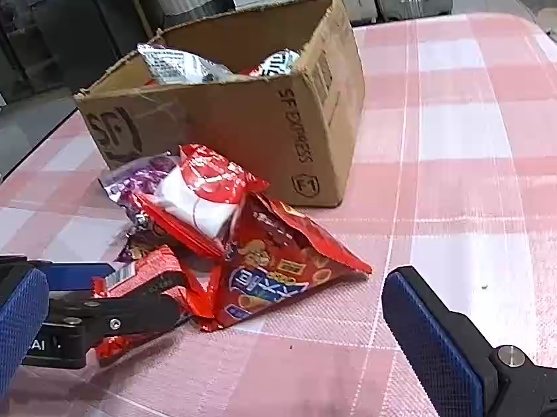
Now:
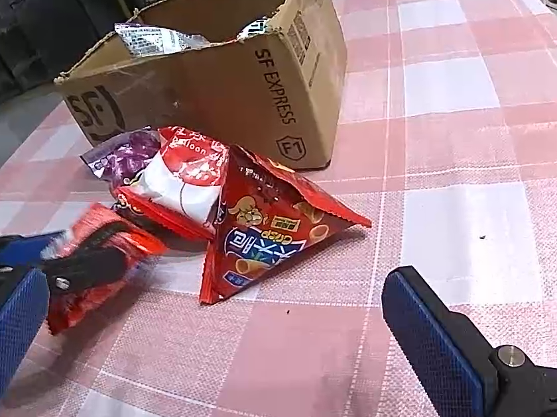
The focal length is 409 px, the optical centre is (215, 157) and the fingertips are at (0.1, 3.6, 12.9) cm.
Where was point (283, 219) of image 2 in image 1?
[289, 263]
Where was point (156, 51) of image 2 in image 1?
[178, 77]
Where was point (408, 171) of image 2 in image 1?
[417, 216]
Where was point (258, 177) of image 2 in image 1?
[270, 223]
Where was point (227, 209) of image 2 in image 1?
[236, 249]
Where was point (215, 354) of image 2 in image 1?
[217, 382]
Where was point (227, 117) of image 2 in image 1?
[245, 149]
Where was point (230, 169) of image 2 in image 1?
[244, 209]
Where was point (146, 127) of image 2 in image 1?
[166, 153]
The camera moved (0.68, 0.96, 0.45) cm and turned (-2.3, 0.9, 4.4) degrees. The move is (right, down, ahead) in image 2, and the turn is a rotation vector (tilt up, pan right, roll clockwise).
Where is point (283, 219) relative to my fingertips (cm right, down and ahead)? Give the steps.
Same point in image 1: (289, 263)
Lens distortion: too large to triangulate
Depth ~ 19.2 cm
Right of the camera = (x - centre x) * depth / focal length = (283 - 215) * 19.2 / 409 = 3.2 cm
Down from the camera = (y - centre y) * depth / focal length = (219 - 157) * 19.2 / 409 = 2.9 cm
Offset = (right, down, depth) - fingertips = (3.2, 2.9, 19.2) - (0.1, 3.6, 12.9) = (3.1, -0.7, 6.3) cm
Between the fingers? no
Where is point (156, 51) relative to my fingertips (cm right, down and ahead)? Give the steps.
Same point in image 1: (178, 77)
Lens distortion: too large to triangulate
Depth ~ 34.1 cm
Right of the camera ~ -5.1 cm
Down from the camera ~ -9.1 cm
Offset = (right, down, depth) - fingertips = (-5.1, -9.1, 34.1) - (0.1, 3.6, 12.9) = (-5.2, -12.7, 21.2) cm
Between the fingers? no
